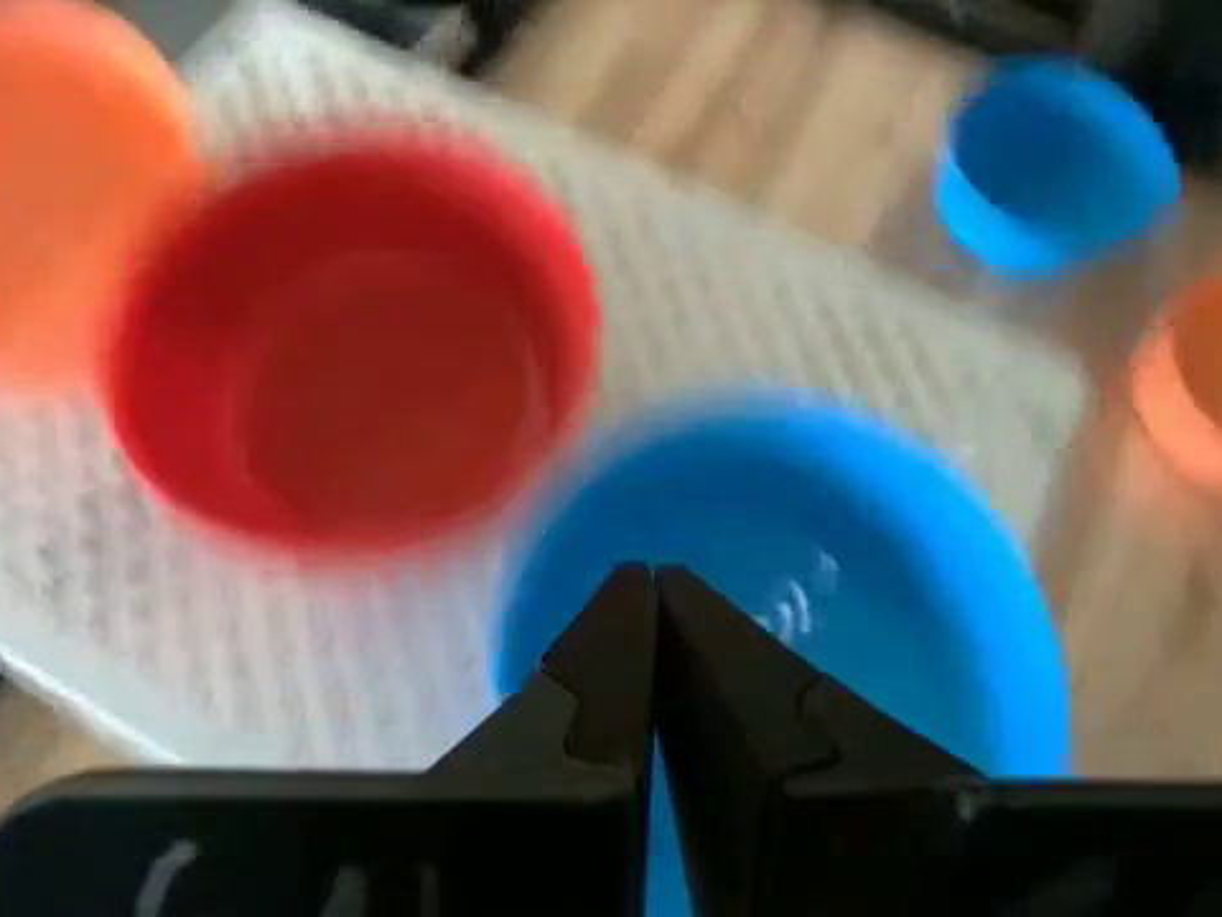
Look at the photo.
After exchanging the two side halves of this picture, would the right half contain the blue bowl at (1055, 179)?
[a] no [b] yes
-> a
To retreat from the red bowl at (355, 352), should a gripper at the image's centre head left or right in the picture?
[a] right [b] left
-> a
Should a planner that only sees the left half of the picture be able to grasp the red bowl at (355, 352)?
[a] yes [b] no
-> a
